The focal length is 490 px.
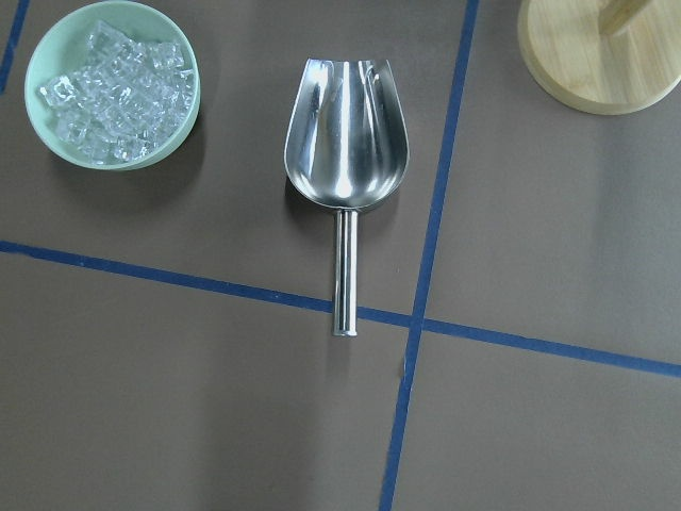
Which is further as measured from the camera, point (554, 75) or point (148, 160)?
point (554, 75)

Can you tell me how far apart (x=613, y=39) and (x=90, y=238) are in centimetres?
47.7

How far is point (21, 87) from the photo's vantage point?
437 millimetres

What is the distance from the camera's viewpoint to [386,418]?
400 millimetres

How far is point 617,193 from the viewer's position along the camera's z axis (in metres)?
0.416

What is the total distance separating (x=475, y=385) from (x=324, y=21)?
33.9cm

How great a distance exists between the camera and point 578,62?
415mm

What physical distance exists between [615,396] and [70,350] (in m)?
0.450

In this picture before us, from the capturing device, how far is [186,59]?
389mm

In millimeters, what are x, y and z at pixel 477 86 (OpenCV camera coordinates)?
(118, -145, 428)

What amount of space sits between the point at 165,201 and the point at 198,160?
0.046 metres

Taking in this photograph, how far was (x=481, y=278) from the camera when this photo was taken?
0.410 m

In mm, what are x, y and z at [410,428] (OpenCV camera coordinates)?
(55, 142, 399)

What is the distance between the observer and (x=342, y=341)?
408mm

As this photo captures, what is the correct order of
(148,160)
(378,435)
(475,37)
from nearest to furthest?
1. (148,160)
2. (378,435)
3. (475,37)

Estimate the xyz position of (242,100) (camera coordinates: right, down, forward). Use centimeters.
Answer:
(-8.7, -13.4, 43.1)

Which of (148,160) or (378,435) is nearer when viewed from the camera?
(148,160)

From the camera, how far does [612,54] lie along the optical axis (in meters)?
0.416

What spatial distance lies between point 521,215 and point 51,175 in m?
0.407

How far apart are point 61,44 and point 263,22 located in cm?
16.6

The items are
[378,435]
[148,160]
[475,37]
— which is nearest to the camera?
[148,160]

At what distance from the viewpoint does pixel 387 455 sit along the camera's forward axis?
0.397 m
